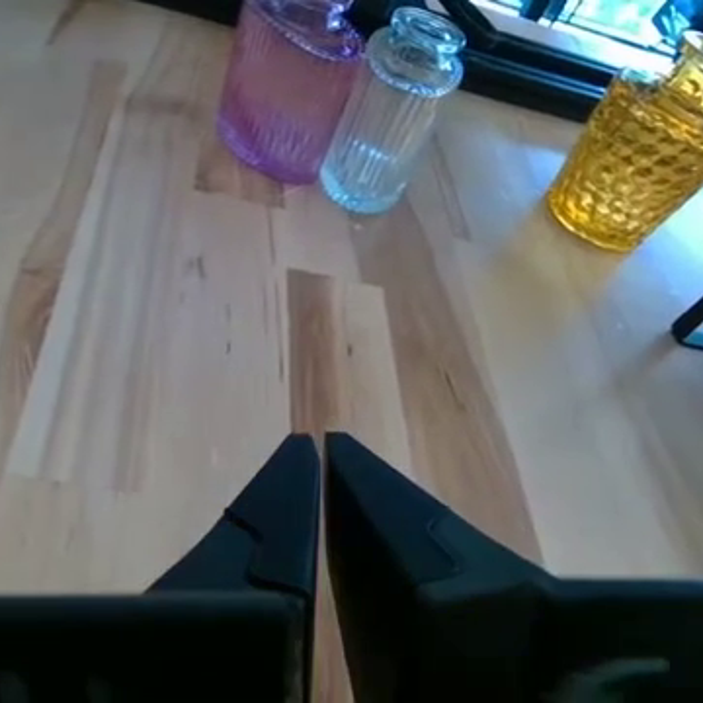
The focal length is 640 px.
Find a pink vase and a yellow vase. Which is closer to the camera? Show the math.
Pink vase: pixel (297, 41), depth ≈ 27.2 cm
Yellow vase: pixel (666, 135), depth ≈ 31.1 cm
Compare the depths: 27.2 < 31.1
Closer to the camera: pink vase
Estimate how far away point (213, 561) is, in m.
0.06
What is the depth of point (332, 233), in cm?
29.8
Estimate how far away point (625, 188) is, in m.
0.33
